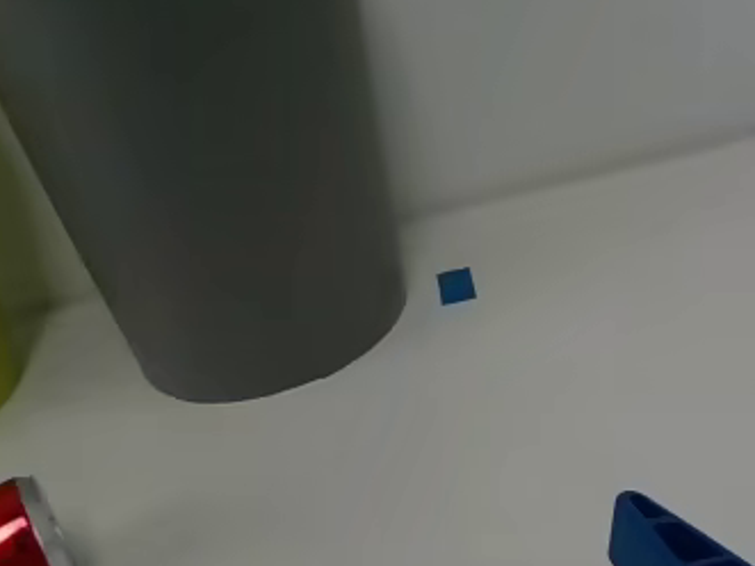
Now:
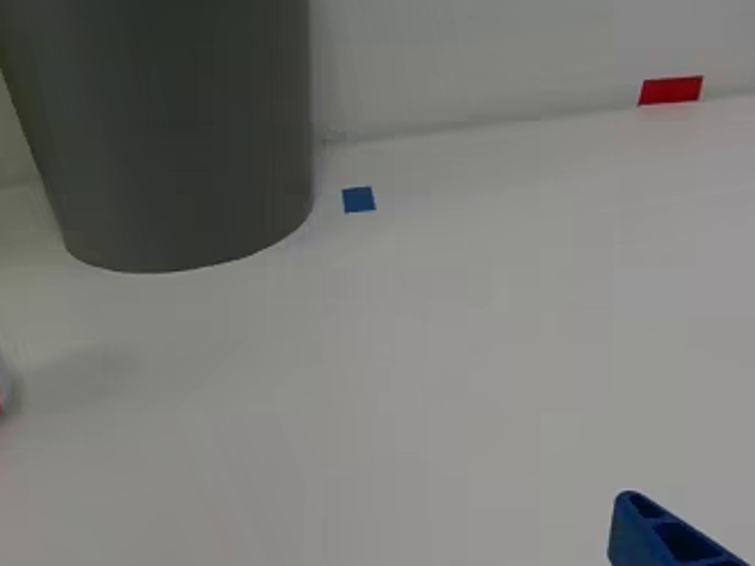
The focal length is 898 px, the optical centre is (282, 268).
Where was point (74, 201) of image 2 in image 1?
[143, 330]
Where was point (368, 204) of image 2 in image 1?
[467, 289]
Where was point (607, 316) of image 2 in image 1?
out of view
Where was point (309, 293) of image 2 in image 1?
[406, 413]
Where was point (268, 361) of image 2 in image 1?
[364, 511]
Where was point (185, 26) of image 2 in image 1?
[233, 138]
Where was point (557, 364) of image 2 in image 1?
[711, 495]
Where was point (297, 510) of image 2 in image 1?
out of view
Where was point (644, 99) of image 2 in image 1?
out of view
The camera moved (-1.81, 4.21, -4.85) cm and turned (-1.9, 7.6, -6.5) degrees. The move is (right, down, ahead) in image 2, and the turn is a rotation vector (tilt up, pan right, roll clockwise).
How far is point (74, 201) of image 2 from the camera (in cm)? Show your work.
In image 1: (143, 330)
Lens distortion: small
Without the rotation = (143, 330) rotated by (1.9, -7.6, 6.5) degrees = (14, 278)
Disparity in y = 278 − 201 = 77 px
Pixels from centre = 278 − 268 = 10 px
Depth = (focal length × move down − pixels from centre × move ahead) ÷ disparity = (898 × 4.21 − 10 × (-4.85)) ÷ 77 = (3780.58 − (-48.5)) ÷ 77 = 3829.08 ÷ 77 = 49.7 cm
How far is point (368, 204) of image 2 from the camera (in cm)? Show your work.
In image 1: (467, 289)
Lens distortion: small
Without the rotation = (467, 289) rotated by (1.9, -7.6, 6.5) degrees = (344, 273)
Disparity in y = 273 − 204 = 69 px
Pixels from centre = 273 − 268 = 5 px
Depth = (focal length × move down − pixels from centre × move ahead) ÷ disparity = (898 × 4.21 − 5 × (-4.85)) ÷ 69 = (3780.58 − (-24.25)) ÷ 69 = 3804.83 ÷ 69 = 55.1 cm
